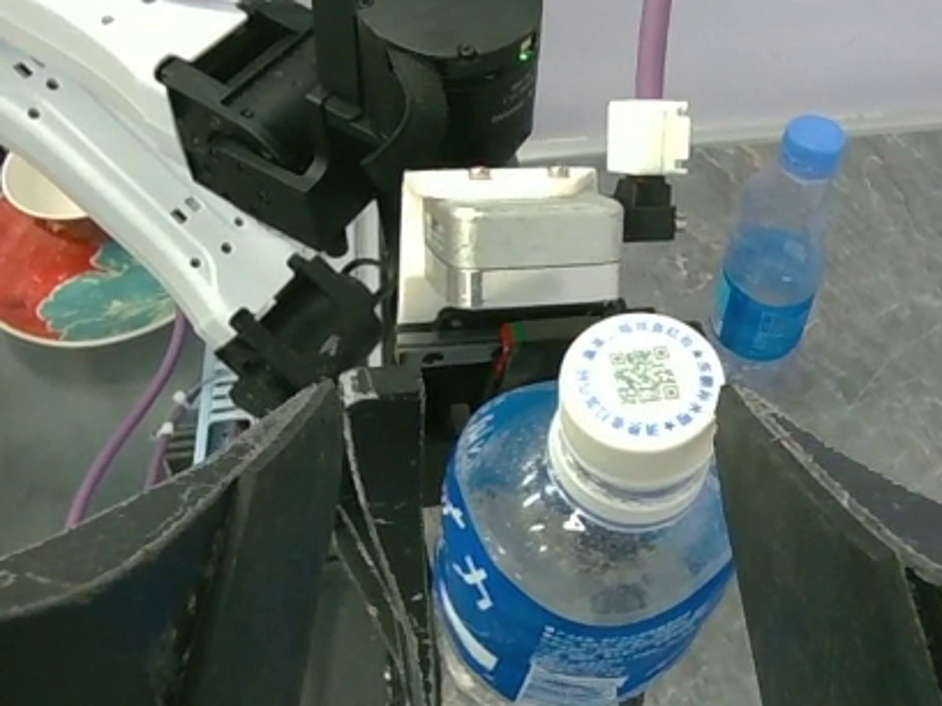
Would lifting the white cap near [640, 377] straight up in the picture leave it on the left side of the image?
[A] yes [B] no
B
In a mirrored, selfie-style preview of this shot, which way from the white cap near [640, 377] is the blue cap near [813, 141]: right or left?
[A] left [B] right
A
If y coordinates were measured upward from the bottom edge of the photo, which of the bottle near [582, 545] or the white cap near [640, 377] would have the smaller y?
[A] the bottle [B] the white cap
A
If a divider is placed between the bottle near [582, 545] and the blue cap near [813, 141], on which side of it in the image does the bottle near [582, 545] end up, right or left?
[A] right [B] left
B
